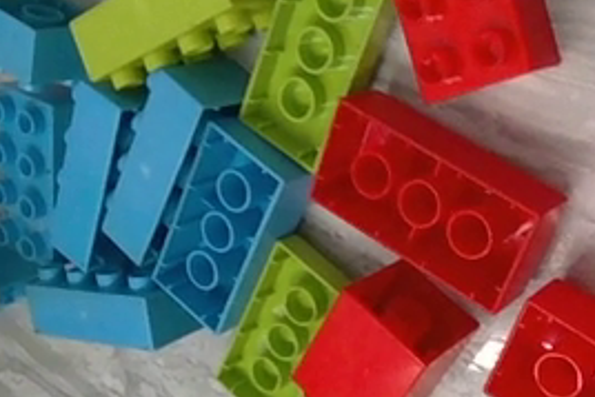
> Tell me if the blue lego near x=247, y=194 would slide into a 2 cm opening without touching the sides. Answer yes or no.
No
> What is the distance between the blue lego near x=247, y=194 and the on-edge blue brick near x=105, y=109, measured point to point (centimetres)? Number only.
5.1
